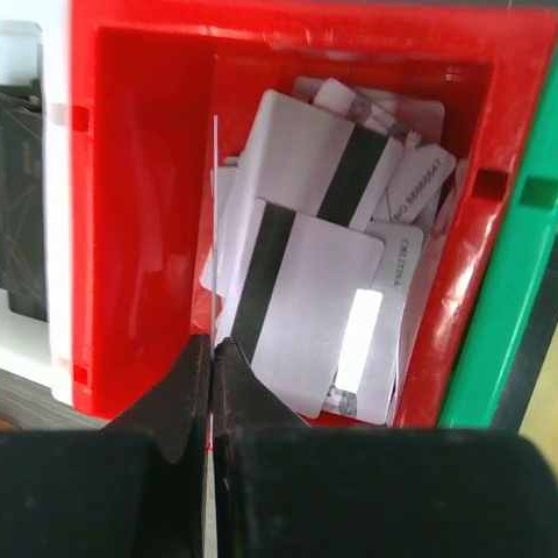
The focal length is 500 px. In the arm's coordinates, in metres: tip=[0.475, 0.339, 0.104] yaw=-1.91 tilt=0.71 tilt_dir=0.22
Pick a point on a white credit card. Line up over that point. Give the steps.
White credit card: at (310, 260)
Spot straight below the gripper: (277, 289)
Gap right in the image ~ 0.013 m
Gap up in the image ~ 0.014 m
Image right, in the arm's axes = (cos(yaw), sin(yaw)) = (cos(-1.91), sin(-1.91)) = (-0.333, -0.943)
Image up, in the arm's axes = (-sin(yaw), cos(yaw)) = (0.943, -0.333)
Move = gap right * image right + gap up * image up = 0.013 * (-0.333, -0.943) + 0.014 * (0.943, -0.333) = (0.009, -0.017) m
New position = tip + move = (0.475, 0.339) + (0.009, -0.017) = (0.484, 0.322) m
Length of the move = sqrt(0.009**2 + (-0.017)**2) = 0.019 m
Already lined up (within 0.02 m)? 0.019 < 0.02, so yes
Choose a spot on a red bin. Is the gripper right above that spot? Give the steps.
Red bin: at (180, 61)
Spot straight below the gripper: (277, 289)
Gap right in the image ~ -0.029 m
Gap up in the image ~ 0.084 m
Image right, in the arm's axes = (cos(yaw), sin(yaw)) = (cos(-1.91), sin(-1.91)) = (-0.333, -0.943)
Image up, in the arm's axes = (-sin(yaw), cos(yaw)) = (0.943, -0.333)
Move = gap right * image right + gap up * image up = -0.029 * (-0.333, -0.943) + 0.084 * (0.943, -0.333) = (0.089, -0.001) m
New position = tip + move = (0.475, 0.339) + (0.089, -0.001) = (0.564, 0.338) m
Length of the move = sqrt(0.089**2 + (-0.001)**2) = 0.089 m
Lined up (within 0.02 m)? 0.089 >= 0.02, so no
